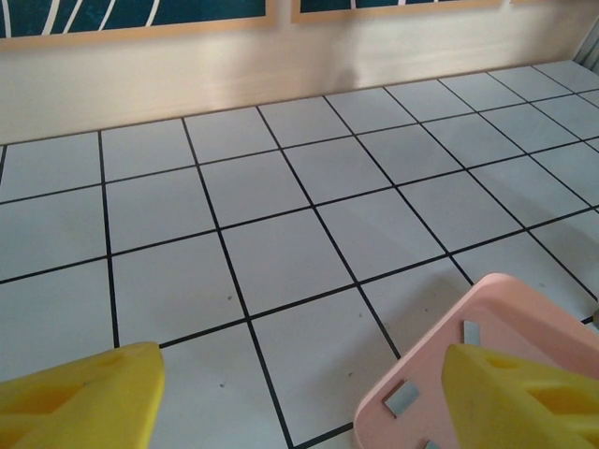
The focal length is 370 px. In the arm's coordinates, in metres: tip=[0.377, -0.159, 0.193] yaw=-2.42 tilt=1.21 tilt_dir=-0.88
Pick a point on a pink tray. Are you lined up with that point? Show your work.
Pink tray: pixel (522, 325)
Where the gripper would land if lowered vertically: below the image
Gap right in the image ≈ 0.191 m
Gap up in the image ≈ 0.106 m
Image right, in the arm's axes = (cos(yaw), sin(yaw)) = (cos(-2.42), sin(-2.42)) = (-0.751, -0.661)
Image up, in the arm's axes = (-sin(yaw), cos(yaw)) = (0.661, -0.751)
Move = gap right · image right + gap up · image up = 0.191 · (-0.751, -0.661) + 0.106 · (0.661, -0.751) = (-0.073, -0.206) m
New position = tip + move = (0.377, -0.159) + (-0.073, -0.206) = (0.304, -0.365) m
Distance to move = √((-0.073)² + (-0.206)²) = 0.219 m
Lined up (within 0.02 m)? 0.219 ≥ 0.02, so no
